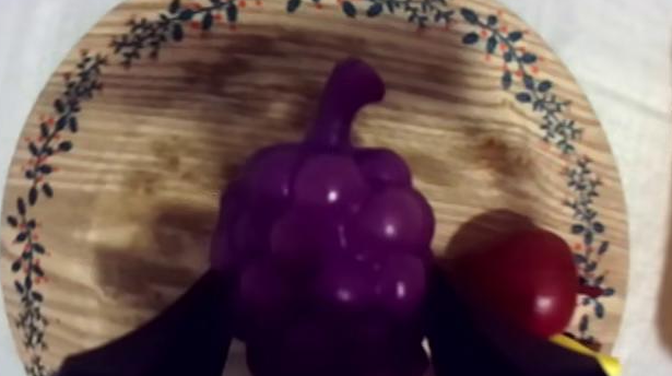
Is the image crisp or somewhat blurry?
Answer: The image is somewhat blurry, with soft edges and little fine detail.
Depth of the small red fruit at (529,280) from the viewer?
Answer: That's 13 cm.
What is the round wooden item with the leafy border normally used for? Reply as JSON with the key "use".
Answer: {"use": "holding or serving food"}
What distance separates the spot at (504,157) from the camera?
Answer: Somewhere near 17 cm.
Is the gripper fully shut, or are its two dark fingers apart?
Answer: The gripper is open, with its two dark fingers apart on either side of the purple object.
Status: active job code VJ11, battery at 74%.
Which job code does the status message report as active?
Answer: VJ11
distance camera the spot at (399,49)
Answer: Roughly 16 cm.
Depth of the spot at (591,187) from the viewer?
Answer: Close to 17 cm.
